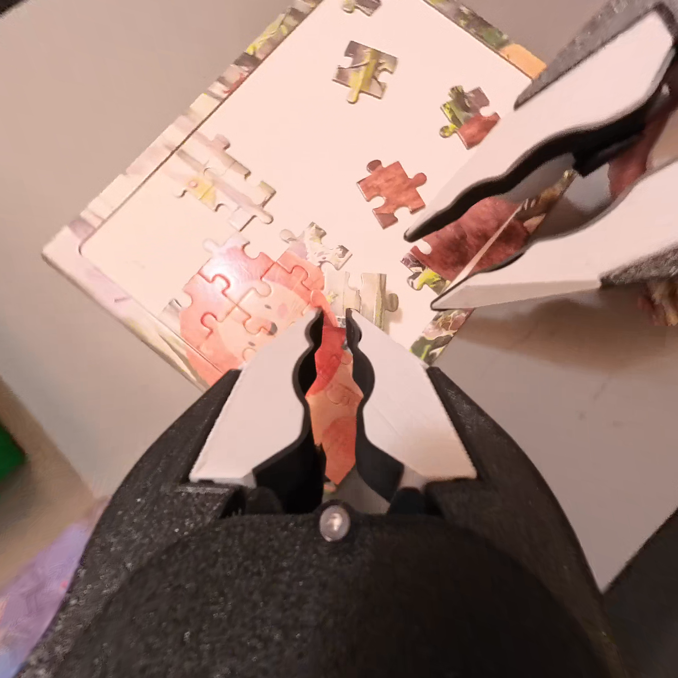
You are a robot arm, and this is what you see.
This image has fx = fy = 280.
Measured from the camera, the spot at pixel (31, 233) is 6.6 inches away.
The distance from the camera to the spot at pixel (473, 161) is 4.9 inches.
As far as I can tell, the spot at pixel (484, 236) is 6.9 inches from the camera.
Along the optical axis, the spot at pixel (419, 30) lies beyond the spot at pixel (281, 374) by 3.9 inches.
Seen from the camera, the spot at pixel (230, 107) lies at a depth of 7.1 inches.
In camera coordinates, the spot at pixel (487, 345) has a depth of 6.7 inches.
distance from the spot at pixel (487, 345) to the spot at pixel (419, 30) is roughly 8.4 inches
